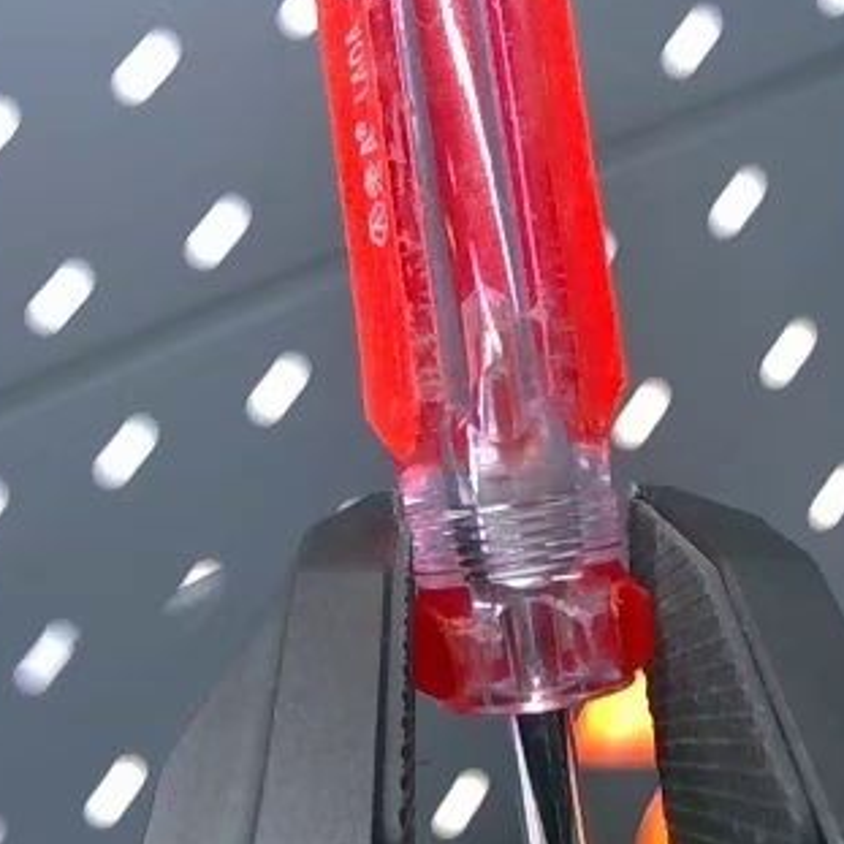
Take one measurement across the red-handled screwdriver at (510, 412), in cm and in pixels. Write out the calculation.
Physical size ≈ 2.2 cm
Edge pixels: (375, 429), (614, 399)
Apparent size = sqrt((614 - 375)^2 + (429 - 399)^2) = 241 px
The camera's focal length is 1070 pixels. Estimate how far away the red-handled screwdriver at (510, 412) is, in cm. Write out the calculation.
Distance = focal length * physical size / apparent size = 1070 * 2.2 / 241 = 9.8 cm
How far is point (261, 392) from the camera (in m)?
0.158
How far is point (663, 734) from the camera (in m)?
0.089
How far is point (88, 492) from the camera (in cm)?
15.7
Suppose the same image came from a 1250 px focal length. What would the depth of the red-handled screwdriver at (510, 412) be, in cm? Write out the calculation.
Distance = focal length * physical size / apparent size = 1250 * 2.2 / 241 = 11.4 cm
